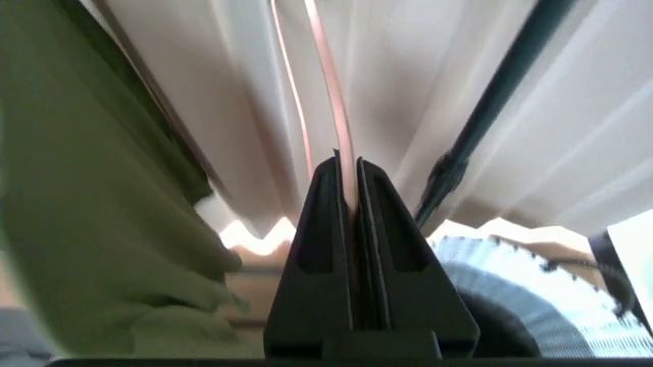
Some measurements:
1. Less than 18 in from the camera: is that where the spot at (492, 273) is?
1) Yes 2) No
2) No
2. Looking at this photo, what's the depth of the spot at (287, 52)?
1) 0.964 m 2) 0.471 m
2) 0.471 m
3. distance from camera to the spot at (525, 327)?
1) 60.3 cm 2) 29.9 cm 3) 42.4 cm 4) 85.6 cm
4) 85.6 cm
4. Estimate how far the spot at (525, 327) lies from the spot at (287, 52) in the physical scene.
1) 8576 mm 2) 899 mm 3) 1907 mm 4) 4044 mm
2) 899 mm
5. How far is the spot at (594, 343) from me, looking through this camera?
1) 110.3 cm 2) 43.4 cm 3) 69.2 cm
3) 69.2 cm
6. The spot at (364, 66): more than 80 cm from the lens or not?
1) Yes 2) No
2) No
